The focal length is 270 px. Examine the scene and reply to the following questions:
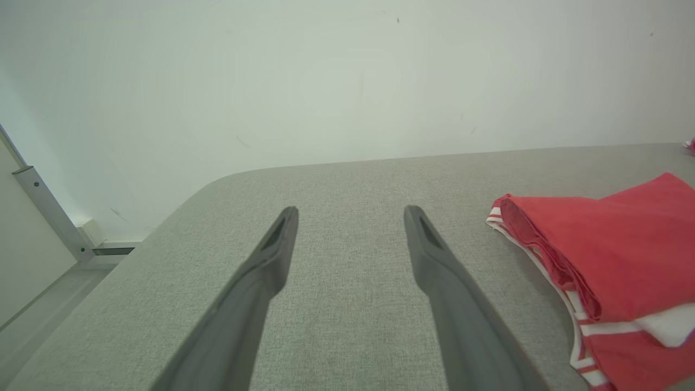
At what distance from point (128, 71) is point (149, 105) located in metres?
0.084

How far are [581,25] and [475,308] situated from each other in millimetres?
796

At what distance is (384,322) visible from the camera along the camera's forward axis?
0.710ft

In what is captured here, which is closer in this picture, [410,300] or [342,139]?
[410,300]

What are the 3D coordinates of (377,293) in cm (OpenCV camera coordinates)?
(2.7, 7.8, 23.8)

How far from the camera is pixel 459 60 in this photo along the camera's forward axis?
587 millimetres

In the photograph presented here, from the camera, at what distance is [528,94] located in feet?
2.015

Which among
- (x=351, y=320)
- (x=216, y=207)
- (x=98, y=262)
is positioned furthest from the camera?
(x=98, y=262)

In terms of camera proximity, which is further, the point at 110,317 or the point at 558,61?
the point at 558,61

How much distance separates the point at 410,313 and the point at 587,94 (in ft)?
2.447

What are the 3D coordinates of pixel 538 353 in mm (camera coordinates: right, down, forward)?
(140, 106, 185)

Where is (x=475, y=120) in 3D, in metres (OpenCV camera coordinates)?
(0.321, -0.216, 0.650)

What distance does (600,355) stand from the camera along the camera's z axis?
6.66 inches

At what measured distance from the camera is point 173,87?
62.8 cm

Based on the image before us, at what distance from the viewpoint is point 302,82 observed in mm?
620

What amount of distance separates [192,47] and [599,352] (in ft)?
2.686

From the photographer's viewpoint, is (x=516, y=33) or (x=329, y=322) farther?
(x=516, y=33)

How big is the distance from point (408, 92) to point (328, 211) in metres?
0.428

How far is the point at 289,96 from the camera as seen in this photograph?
0.634m

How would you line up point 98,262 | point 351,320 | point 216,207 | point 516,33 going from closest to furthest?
point 351,320 < point 216,207 < point 516,33 < point 98,262

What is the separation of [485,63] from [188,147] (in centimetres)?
76.6

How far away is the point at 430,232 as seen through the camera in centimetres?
9.3

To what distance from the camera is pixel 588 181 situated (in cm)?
35.6
